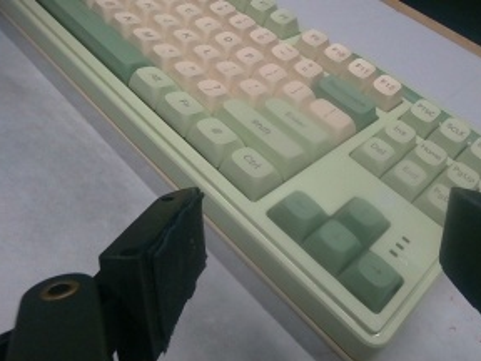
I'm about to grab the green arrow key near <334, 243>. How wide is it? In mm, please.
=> 16 millimetres
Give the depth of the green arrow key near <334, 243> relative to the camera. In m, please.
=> 0.136 metres
